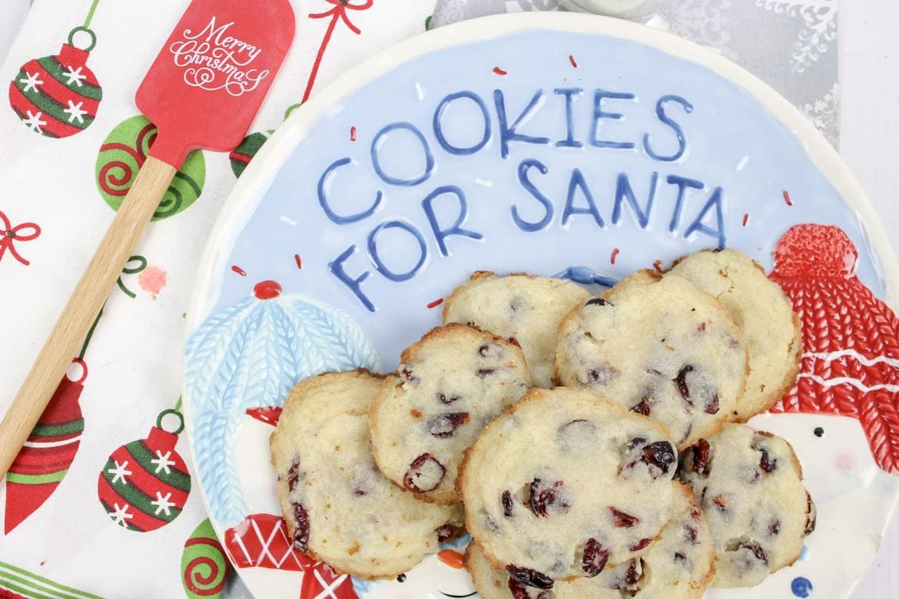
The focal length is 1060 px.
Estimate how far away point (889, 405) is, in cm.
37.7
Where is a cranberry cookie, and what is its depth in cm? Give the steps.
Pixel: (567, 486)
Edges: (466, 516), (675, 451)
Span in pixels = √((675 - 466)² + (516 - 451)²) = 219 px
Real span ≈ 6.8 cm
Distance from the camera = focal length · real span / span in pixels = 1060 · 6.8 / 219 = 32.9 cm
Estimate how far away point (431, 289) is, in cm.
38.4
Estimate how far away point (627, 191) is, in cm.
38.5
